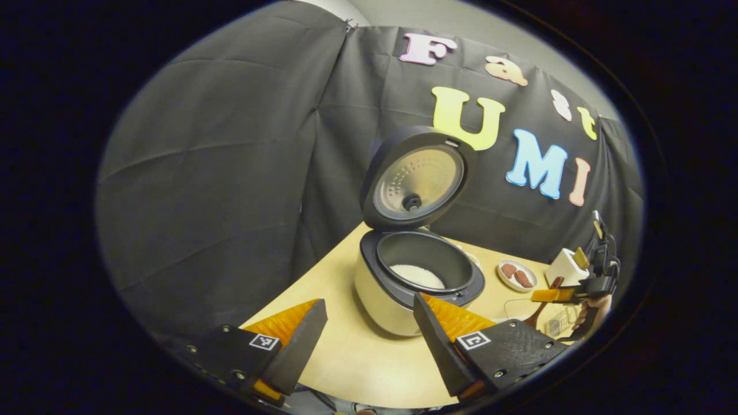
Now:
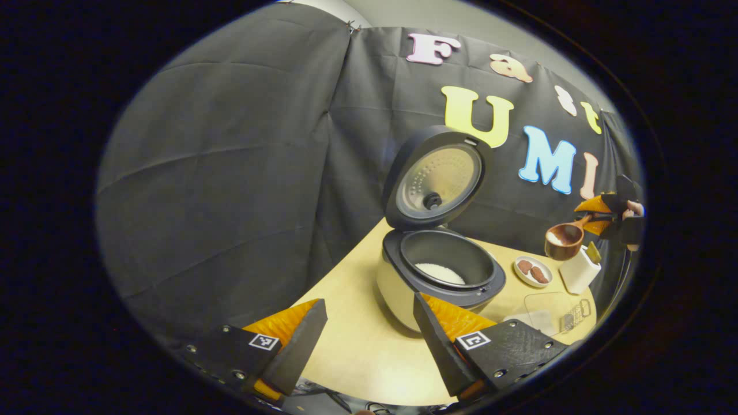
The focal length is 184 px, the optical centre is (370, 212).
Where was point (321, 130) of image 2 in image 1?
[308, 128]
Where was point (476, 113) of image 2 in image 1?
[466, 114]
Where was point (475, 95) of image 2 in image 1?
[466, 97]
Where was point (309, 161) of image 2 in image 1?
[294, 158]
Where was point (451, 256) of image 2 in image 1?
[430, 258]
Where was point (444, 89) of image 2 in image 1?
[434, 89]
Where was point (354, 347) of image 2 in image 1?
[330, 346]
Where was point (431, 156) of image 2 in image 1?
[410, 157]
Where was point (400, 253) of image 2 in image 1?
[376, 254]
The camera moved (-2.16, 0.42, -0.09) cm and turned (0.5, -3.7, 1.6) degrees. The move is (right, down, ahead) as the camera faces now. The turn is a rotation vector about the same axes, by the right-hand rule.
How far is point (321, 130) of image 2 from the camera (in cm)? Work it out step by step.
Match in image 1: (308, 128)
Lens distortion: too large to triangulate
Estimated depth ≈ 77.3 cm
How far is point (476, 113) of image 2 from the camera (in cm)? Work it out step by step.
Match in image 1: (466, 114)
Lens distortion: too large to triangulate
Estimated depth ≈ 60.3 cm
